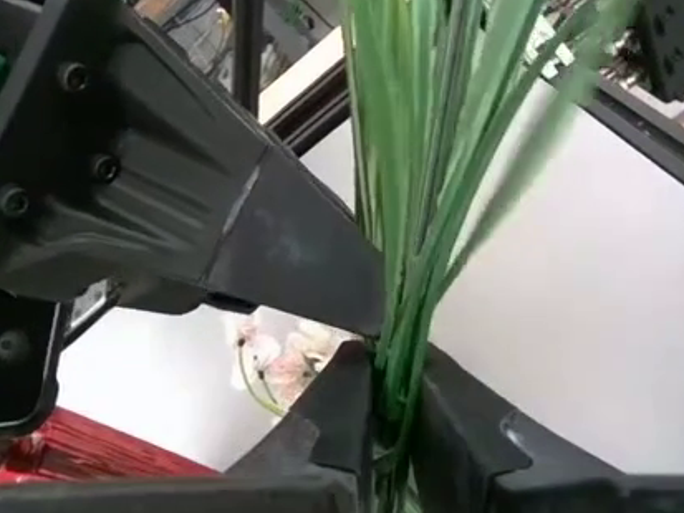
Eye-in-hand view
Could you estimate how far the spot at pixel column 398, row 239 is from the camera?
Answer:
3.7 inches
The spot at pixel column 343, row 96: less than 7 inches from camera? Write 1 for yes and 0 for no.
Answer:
0
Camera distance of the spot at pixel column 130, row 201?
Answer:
4.0 inches
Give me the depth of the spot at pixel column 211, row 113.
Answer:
4.0 inches
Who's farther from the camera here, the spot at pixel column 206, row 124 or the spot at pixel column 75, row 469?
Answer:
the spot at pixel column 75, row 469
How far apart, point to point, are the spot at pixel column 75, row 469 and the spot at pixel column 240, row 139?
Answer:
7.9 inches
